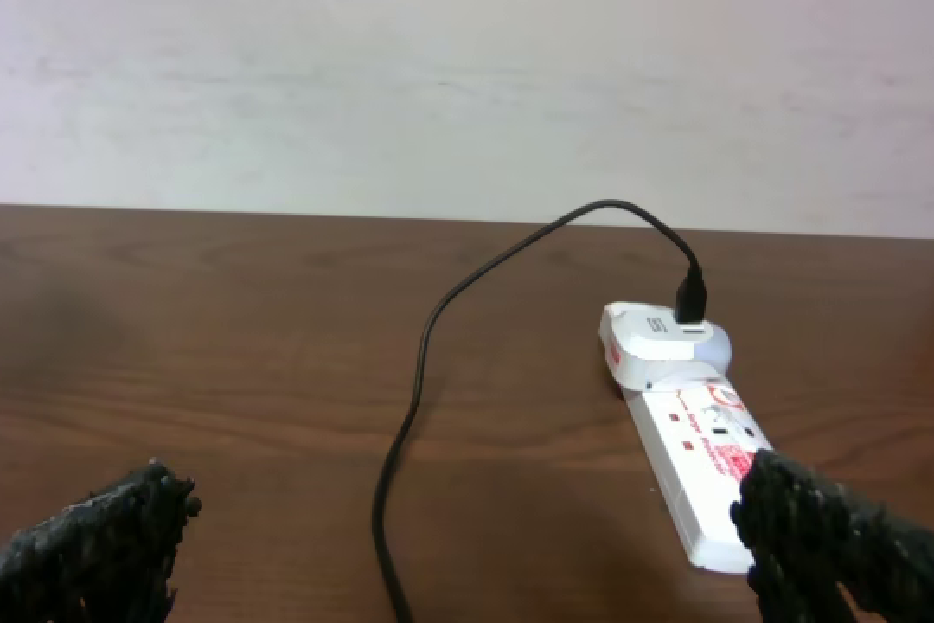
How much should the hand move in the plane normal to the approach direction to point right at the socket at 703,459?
It's 13.4 cm to the right and 12.2 cm down in the gripper's frame.
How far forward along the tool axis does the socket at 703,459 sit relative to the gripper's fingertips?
16.3 cm forward.
